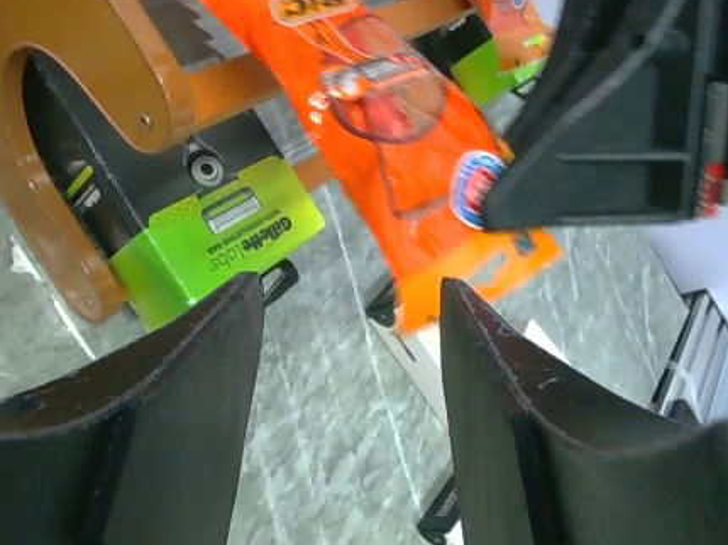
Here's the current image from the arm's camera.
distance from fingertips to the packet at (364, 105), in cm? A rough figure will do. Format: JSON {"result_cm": 8}
